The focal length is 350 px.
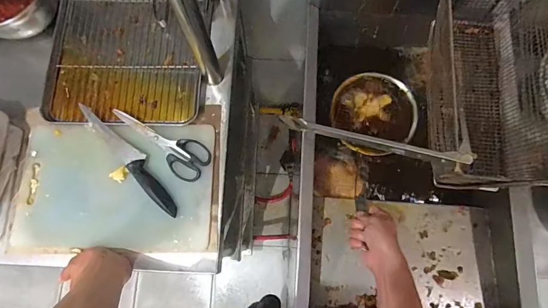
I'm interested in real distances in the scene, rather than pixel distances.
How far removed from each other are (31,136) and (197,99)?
0.320 m

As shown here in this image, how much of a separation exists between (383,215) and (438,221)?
176 mm

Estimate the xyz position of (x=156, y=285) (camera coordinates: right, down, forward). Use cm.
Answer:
(-46.6, 52.2, 139.6)

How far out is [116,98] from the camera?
690mm

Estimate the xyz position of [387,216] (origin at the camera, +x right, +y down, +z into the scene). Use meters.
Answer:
(0.186, 0.103, 0.575)

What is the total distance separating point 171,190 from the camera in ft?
2.077

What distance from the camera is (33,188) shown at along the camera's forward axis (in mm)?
647

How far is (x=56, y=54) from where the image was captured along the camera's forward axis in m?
0.704

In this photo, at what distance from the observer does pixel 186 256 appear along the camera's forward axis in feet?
2.028

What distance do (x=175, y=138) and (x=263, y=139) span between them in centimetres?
85.9

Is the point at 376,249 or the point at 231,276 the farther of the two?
the point at 231,276

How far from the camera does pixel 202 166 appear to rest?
64.2cm

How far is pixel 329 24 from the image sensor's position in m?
0.750

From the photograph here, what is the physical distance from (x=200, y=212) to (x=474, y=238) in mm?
527

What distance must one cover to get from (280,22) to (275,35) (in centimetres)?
6.2

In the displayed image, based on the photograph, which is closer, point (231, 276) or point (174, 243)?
point (174, 243)

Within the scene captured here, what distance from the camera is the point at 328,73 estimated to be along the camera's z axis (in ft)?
2.654

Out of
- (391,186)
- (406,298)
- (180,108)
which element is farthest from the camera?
(391,186)

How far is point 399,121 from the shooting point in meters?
0.795

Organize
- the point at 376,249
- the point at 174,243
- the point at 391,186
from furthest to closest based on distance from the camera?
the point at 391,186
the point at 174,243
the point at 376,249

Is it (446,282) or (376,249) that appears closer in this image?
(376,249)

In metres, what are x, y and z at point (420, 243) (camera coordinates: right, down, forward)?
(0.282, 0.172, 0.677)

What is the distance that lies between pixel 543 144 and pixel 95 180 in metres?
0.965
